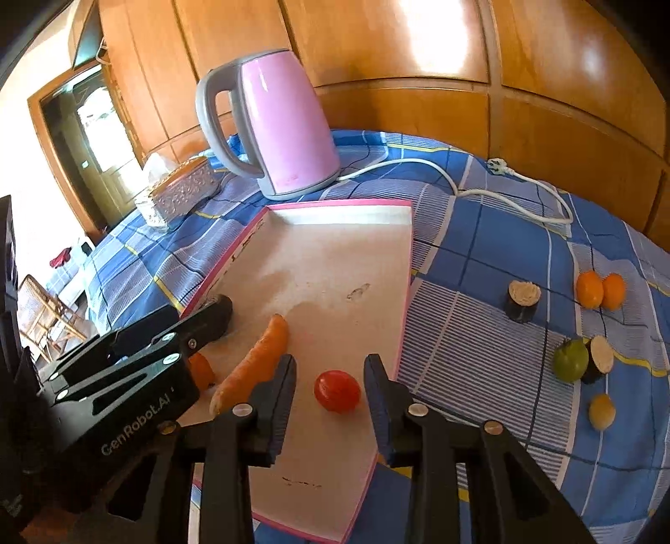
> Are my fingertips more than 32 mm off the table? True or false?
true
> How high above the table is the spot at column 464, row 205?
20 mm
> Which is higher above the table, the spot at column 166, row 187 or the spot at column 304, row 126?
the spot at column 304, row 126
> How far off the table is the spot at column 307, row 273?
0 mm
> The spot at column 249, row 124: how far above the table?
135 mm
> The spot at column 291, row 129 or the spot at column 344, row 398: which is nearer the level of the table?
the spot at column 344, row 398
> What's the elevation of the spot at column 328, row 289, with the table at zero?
0 mm
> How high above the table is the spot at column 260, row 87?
185 mm
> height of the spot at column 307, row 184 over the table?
21 mm
